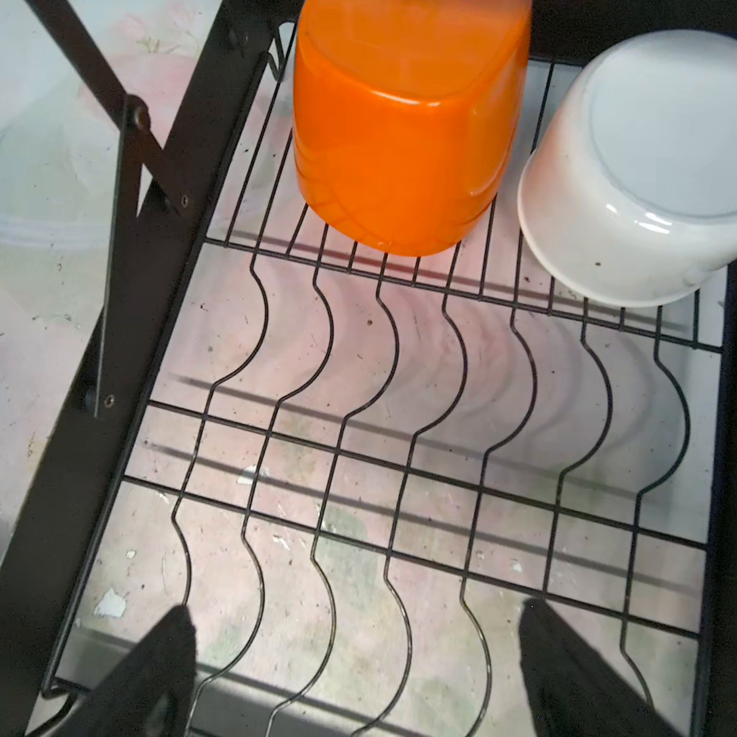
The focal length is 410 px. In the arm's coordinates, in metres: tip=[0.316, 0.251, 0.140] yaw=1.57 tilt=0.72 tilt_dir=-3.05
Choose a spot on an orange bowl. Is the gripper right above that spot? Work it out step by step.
Orange bowl: at (409, 78)
Spot straight below the gripper: (369, 553)
Gap right in the image ≈ 0.020 m
Gap up in the image ≈ 0.169 m
Image right, in the arm's axes = (cos(yaw), sin(yaw)) = (cos(1.57), sin(1.57)) = (0.001, 1.000)
Image up, in the arm's axes = (-sin(yaw), cos(yaw)) = (-1.000, 0.001)
Move = gap right · image right + gap up · image up = 0.020 · (0.001, 1.000) + 0.169 · (-1.000, 0.001) = (-0.169, 0.020) m
Goal = tip + move = (0.316, 0.251) + (-0.169, 0.020) = (0.147, 0.271) m
Distance to move = √((-0.169)² + 0.020²) = 0.170 m
Lined up (within 0.02 m)? 0.170 ≥ 0.02, so no
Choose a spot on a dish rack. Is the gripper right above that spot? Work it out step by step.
Dish rack: at (437, 441)
Spot straight below the gripper: (369, 553)
Gap right in the image ≈ 0.036 m
Gap up in the image ≈ 0.052 m
Image right, in the arm's axes = (cos(yaw), sin(yaw)) = (cos(1.57), sin(1.57)) = (0.001, 1.000)
Image up, in the arm's axes = (-sin(yaw), cos(yaw)) = (-1.000, 0.001)
Move = gap right · image right + gap up · image up = 0.036 · (0.001, 1.000) + 0.052 · (-1.000, 0.001) = (-0.052, 0.036) m
Goal = tip + move = (0.316, 0.251) + (-0.052, 0.036) = (0.264, 0.287) m
Distance to move = √((-0.052)² + 0.036²) = 0.063 m
Lined up (within 0.02 m)? 0.063 ≥ 0.02, so no
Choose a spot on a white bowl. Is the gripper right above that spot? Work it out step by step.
White bowl: at (667, 172)
Spot straight below the gripper: (369, 553)
Gap right in the image ≈ 0.124 m
Gap up in the image ≈ 0.144 m
Image right, in the arm's axes = (cos(yaw), sin(yaw)) = (cos(1.57), sin(1.57)) = (0.001, 1.000)
Image up, in the arm's axes = (-sin(yaw), cos(yaw)) = (-1.000, 0.001)
Move = gap right · image right + gap up · image up = 0.124 · (0.001, 1.000) + 0.144 · (-1.000, 0.001) = (-0.144, 0.124) m
Goal = tip + move = (0.316, 0.251) + (-0.144, 0.124) = (0.172, 0.375) m
Distance to move = √((-0.144)² + 0.124²) = 0.190 m
Lined up (within 0.02 m)? 0.190 ≥ 0.02, so no
